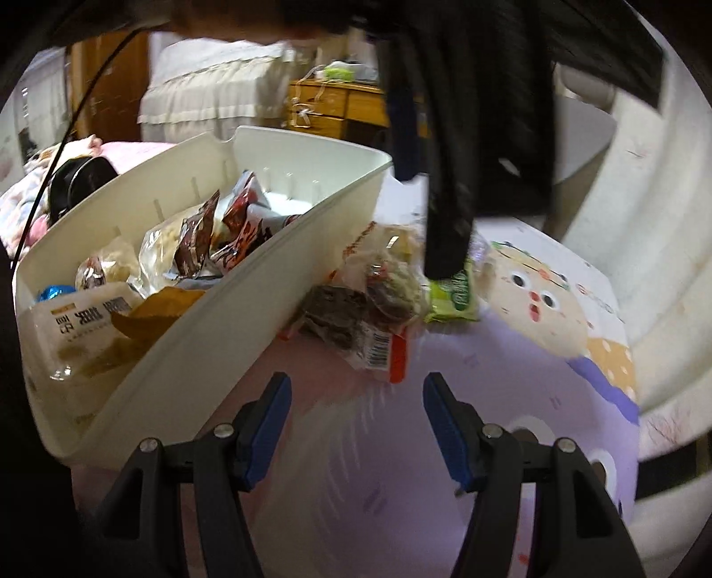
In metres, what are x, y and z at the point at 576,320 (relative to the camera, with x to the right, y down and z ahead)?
(0.261, 0.017, 0.250)

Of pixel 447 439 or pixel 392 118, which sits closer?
pixel 447 439

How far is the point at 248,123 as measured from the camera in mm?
1121

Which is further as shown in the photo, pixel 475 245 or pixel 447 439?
pixel 475 245

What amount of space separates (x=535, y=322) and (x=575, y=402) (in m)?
0.094

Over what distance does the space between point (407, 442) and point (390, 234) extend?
0.188 meters

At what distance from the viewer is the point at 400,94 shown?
11.0 centimetres

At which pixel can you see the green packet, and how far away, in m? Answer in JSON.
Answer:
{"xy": [452, 291], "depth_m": 0.214}

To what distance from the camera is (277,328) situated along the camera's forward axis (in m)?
0.183

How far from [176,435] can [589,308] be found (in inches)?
17.60

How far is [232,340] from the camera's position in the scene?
13.4 centimetres

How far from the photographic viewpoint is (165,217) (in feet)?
0.857

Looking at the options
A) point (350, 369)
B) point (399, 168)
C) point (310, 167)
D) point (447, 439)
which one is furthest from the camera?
point (310, 167)

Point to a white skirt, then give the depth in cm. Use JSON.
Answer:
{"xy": [214, 94], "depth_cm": 103.7}

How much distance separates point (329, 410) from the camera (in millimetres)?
164

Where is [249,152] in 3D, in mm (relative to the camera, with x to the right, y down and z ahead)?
(-140, -198, 291)

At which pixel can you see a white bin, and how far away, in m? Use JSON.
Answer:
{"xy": [249, 311], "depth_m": 0.138}

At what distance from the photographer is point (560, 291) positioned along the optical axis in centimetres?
28.0

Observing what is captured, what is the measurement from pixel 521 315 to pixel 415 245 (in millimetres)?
130

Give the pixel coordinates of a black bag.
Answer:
(80, 178)

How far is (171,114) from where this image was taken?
3.918 ft
